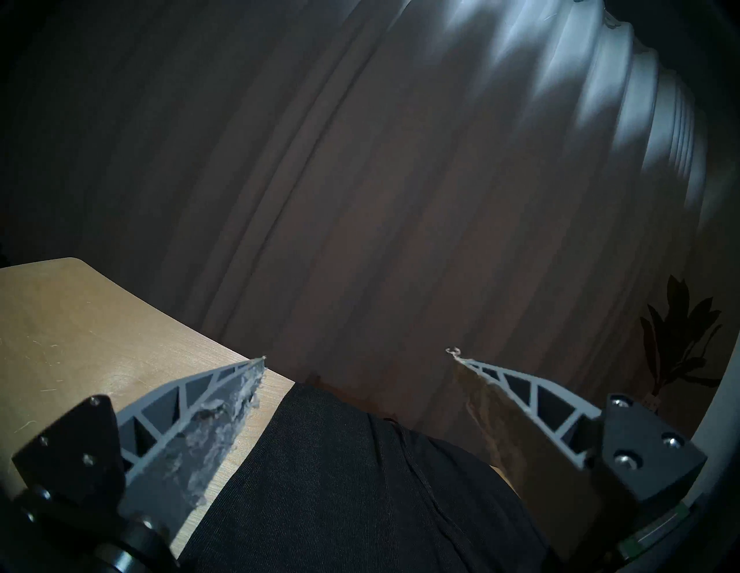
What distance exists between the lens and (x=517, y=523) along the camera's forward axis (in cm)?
33.3

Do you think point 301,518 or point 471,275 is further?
point 471,275

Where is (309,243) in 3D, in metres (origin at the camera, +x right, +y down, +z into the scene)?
(-0.211, -0.155, 1.046)

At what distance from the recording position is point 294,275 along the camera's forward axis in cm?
106.1

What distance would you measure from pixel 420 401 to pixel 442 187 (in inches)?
34.40

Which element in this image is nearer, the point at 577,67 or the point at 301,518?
the point at 301,518

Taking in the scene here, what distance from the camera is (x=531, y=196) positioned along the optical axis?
1038 mm

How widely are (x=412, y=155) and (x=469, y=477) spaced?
99.7 cm

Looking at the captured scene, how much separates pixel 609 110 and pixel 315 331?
1620 mm

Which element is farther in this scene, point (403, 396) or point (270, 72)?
point (403, 396)

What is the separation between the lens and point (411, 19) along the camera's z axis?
932mm

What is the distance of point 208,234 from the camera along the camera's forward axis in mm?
1007

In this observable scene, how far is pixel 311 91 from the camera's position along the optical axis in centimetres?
93.9

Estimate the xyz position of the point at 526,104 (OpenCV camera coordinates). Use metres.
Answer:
(0.648, -0.727, 1.009)

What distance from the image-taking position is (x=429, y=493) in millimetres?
326

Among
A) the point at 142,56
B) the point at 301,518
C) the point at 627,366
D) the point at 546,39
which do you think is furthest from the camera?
the point at 627,366

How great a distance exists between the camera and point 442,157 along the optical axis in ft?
3.367

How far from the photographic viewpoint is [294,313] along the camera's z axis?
108.3cm

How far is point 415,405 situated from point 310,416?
2.981 feet

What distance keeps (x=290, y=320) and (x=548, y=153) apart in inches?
48.24

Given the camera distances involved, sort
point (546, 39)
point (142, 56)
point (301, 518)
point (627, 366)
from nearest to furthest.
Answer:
point (301, 518) < point (142, 56) < point (546, 39) < point (627, 366)

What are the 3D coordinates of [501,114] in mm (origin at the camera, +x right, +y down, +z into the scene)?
(533, -670, 1011)

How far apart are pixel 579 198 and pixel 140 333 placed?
142.6 cm
